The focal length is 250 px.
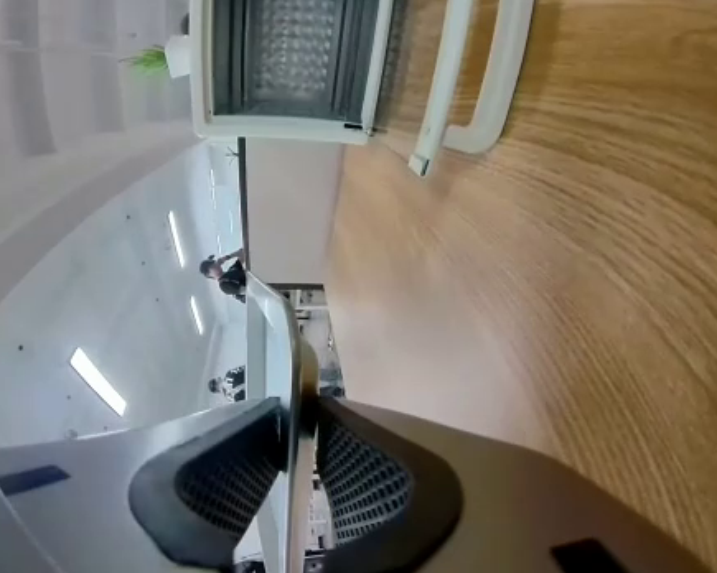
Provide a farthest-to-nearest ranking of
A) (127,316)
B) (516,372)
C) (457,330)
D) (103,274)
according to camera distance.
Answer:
(127,316) → (103,274) → (457,330) → (516,372)

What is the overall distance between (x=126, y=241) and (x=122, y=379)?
223.2cm

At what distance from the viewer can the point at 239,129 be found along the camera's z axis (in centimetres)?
26.4

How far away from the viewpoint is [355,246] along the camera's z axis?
0.467m

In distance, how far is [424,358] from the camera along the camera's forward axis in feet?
0.833

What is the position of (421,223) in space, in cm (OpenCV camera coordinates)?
(6.6, -6.5, 25.9)

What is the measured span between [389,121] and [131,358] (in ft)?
15.554

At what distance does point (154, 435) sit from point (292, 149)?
0.591 meters

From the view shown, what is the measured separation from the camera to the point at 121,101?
1.883 metres

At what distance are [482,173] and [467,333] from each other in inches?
4.78

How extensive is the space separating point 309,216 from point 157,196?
4.499m

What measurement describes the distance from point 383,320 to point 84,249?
3.788 metres

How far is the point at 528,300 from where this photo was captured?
14.6cm

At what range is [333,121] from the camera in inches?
11.64

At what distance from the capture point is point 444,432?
7.8 cm

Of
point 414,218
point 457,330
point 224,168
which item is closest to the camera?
point 457,330

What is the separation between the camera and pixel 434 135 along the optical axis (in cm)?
14.4

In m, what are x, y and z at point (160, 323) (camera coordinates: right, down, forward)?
(-3.776, 0.765, 3.858)

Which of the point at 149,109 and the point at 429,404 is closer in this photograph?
the point at 429,404

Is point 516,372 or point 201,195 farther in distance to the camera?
point 201,195

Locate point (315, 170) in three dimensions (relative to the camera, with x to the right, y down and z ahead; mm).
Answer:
(-95, -279, 558)

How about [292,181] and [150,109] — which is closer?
[292,181]

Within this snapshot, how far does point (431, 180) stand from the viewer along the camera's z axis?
0.237 metres
